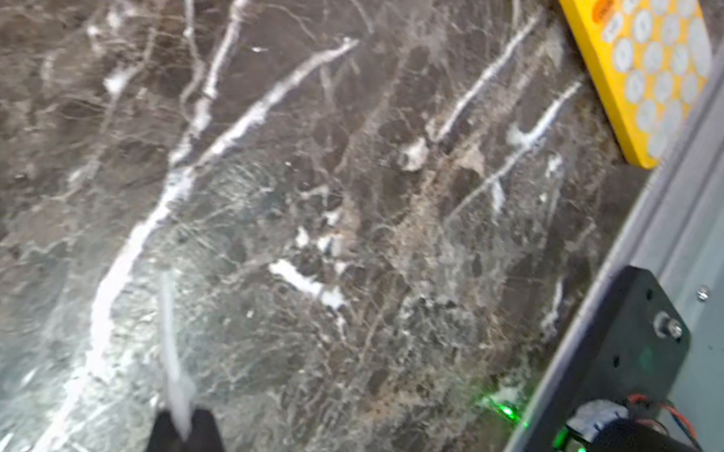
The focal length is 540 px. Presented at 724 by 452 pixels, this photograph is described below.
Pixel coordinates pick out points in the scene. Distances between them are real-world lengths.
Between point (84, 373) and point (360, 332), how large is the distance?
0.386 ft

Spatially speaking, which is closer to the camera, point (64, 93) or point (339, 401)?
point (64, 93)

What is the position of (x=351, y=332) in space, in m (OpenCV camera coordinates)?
(-0.007, 0.041, 0.246)

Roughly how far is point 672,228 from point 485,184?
159mm

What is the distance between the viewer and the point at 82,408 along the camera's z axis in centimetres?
17.3

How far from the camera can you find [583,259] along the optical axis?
0.345 meters

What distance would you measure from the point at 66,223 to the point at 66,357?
0.138 ft

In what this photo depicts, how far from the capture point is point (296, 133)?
0.211 metres

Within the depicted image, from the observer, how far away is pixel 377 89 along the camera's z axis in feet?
0.765

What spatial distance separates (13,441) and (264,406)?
94 mm

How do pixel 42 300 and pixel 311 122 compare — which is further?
pixel 311 122

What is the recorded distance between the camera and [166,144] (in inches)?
6.90

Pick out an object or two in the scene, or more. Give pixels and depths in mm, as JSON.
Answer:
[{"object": "yellow calculator", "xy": [631, 3], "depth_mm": 306}]

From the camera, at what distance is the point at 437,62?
0.829 feet

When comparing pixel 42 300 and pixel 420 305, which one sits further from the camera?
pixel 420 305

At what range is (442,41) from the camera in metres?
0.253

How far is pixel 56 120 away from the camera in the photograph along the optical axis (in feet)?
0.488

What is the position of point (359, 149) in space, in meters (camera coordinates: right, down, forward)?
(-0.002, -0.030, 0.232)
